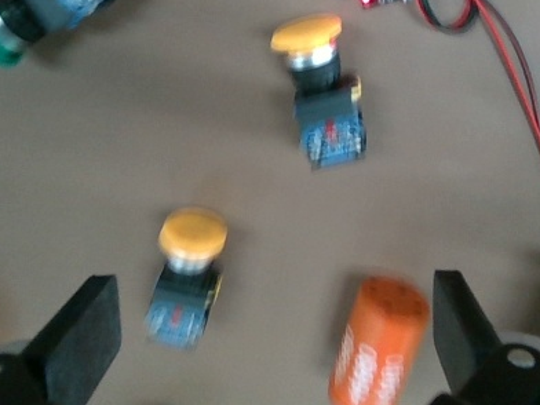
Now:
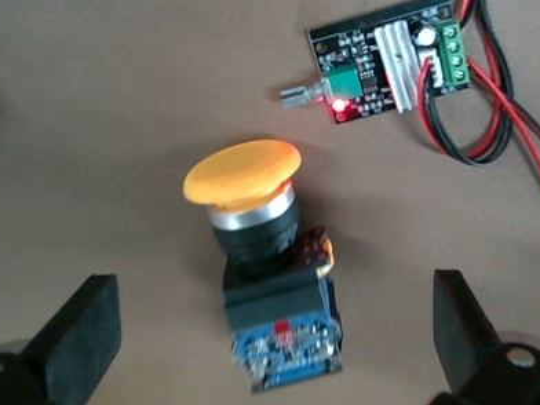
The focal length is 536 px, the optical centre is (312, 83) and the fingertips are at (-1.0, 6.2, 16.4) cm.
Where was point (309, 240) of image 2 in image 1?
[346, 81]
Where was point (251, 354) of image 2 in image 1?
[310, 146]
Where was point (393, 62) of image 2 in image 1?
out of view
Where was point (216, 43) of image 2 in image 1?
out of view
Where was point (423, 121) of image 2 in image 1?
[419, 7]
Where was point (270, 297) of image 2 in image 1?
[323, 105]
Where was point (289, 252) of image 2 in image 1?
[334, 84]
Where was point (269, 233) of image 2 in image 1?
[321, 72]
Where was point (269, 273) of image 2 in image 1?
[322, 91]
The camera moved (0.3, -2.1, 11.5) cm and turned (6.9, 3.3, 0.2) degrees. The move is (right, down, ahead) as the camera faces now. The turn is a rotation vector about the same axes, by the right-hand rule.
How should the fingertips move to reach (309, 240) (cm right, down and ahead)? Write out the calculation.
Same point in image 1: (346, 81)
Lens distortion: small
Without the rotation = (346, 81) rotated by (-6.9, -3.3, -0.2) degrees = (315, 146)
Disparity in y = 146 - 240 = -94 px
Pixels from centre = 146 - 83 = 63 px
Depth = (focal length · move down - pixels from centre · move ahead) / disparity = (536 · (-2.1) - 63 · 11.5) / (-94) = (-1125.6 - 724.5) / (-94) = -1850.1 / (-94) = 19.7 cm
Right of the camera = (x - centre x) · depth / focal length = (309 - 312) · 19.7 / 536 = -0.1 cm
Down from the camera = (y - centre y) · depth / focal length = (240 - 83) · 19.7 / 536 = 5.8 cm
From the fingertips = (right, down, depth) - fingertips = (-0.1, 5.8, 19.7) - (-1.0, 6.2, 16.4) = (0.9, -0.4, 3.3) cm
Between the fingers? no
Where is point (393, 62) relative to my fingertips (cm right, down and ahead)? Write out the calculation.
Same point in image 1: out of view, so can't triangulate
Depth by eye ≈ 18.2 cm
Right of the camera = (x - centre x) · depth / focal length = (393 - 312) · 18.2 / 536 = 2.8 cm
Down from the camera = (y - centre y) · depth / focal length = (62 - 83) · 18.2 / 536 = -0.7 cm
From the fingertips = (right, down, depth) - fingertips = (2.8, -0.7, 18.2) - (-1.0, 6.2, 16.4) = (3.8, -6.9, 1.8) cm
Between the fingers? no
